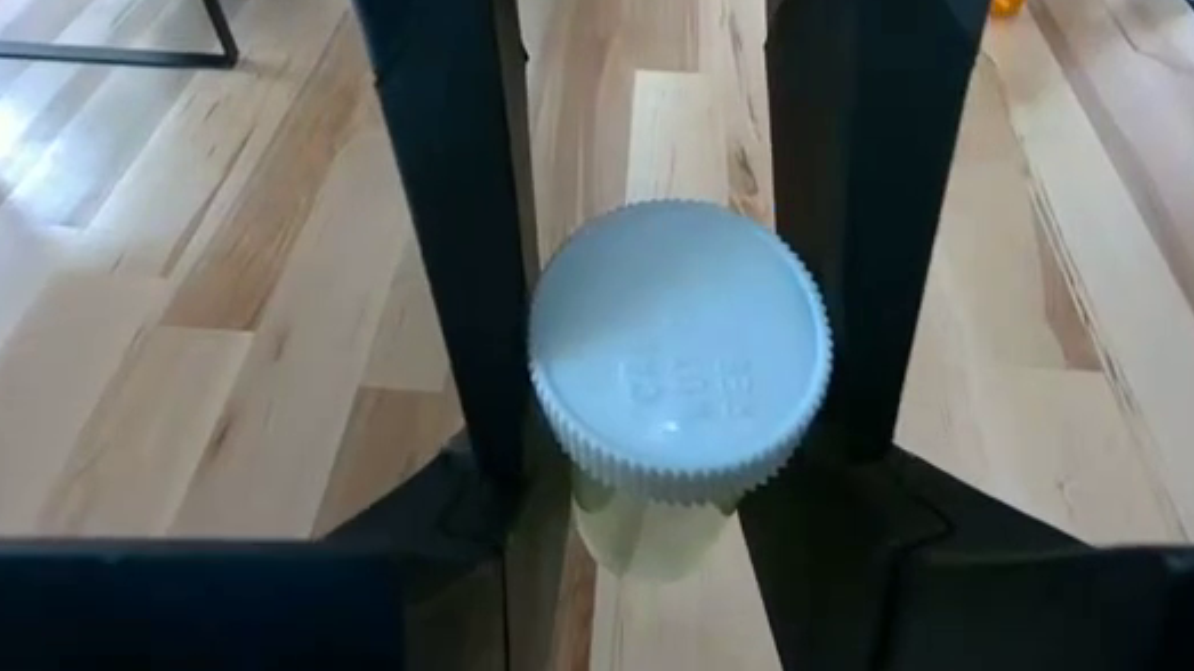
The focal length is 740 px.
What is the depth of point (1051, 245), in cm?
30.7
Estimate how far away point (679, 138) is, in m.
0.349
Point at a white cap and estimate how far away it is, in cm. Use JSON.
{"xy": [676, 322], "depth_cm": 6.9}
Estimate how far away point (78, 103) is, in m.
0.363
